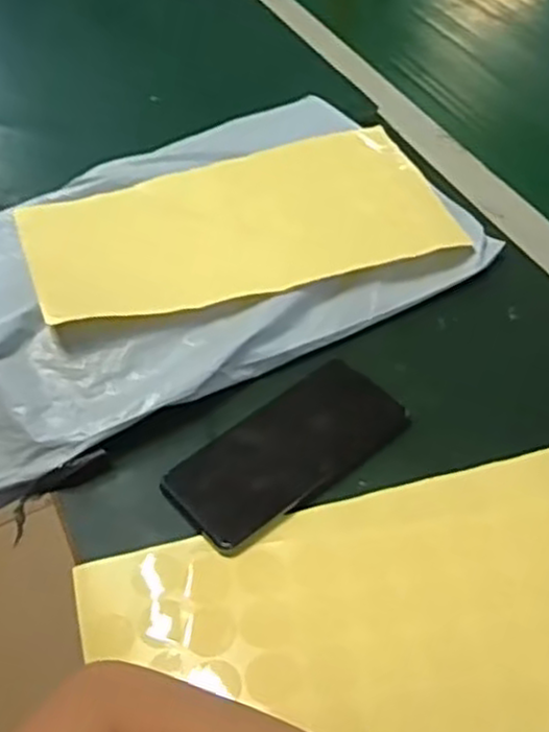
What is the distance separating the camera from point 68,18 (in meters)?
0.978

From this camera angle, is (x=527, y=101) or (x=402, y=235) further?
(x=527, y=101)

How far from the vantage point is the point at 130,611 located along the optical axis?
424mm

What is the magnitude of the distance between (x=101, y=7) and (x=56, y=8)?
0.200 ft

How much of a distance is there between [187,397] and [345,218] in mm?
196

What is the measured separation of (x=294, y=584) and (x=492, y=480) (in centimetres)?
14.1

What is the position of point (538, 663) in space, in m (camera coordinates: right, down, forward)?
(0.138, 0.156, 0.381)

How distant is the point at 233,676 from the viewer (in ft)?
1.285

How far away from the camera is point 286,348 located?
1.778 ft

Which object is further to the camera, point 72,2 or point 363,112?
point 72,2

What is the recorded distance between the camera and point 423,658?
1.282ft

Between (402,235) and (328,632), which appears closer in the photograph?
(328,632)

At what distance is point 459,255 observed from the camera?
1.931ft

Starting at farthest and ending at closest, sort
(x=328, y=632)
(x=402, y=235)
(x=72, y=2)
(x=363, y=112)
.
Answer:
(x=72, y=2), (x=363, y=112), (x=402, y=235), (x=328, y=632)

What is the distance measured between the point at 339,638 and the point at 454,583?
0.074 m

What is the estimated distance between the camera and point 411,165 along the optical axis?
64.9 cm

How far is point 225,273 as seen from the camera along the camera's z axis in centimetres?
55.4

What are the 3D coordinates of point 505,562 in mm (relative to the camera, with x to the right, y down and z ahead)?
(133, 113, 425)

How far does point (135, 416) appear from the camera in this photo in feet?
1.629

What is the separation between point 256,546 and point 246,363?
0.139m

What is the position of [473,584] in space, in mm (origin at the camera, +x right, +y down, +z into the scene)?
(112, 124, 418)

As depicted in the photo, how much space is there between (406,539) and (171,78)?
593 mm

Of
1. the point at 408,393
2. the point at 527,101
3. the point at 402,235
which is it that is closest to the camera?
the point at 408,393
